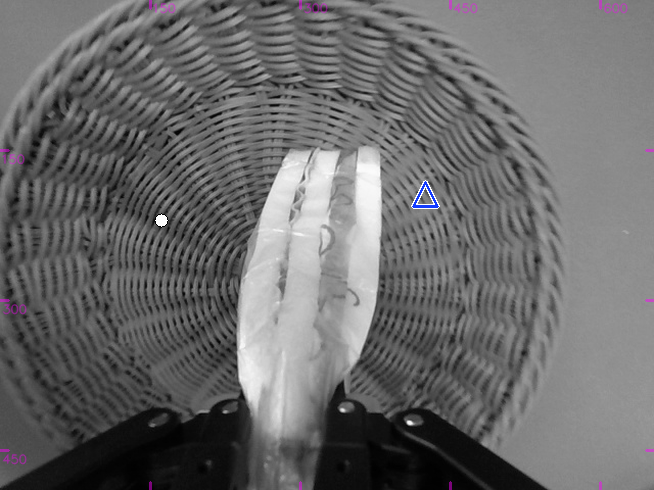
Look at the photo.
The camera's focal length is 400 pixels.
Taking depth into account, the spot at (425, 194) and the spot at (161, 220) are 155 millimetres apart.
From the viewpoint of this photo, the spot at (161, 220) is 233 millimetres away.
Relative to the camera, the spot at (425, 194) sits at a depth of 228 millimetres.
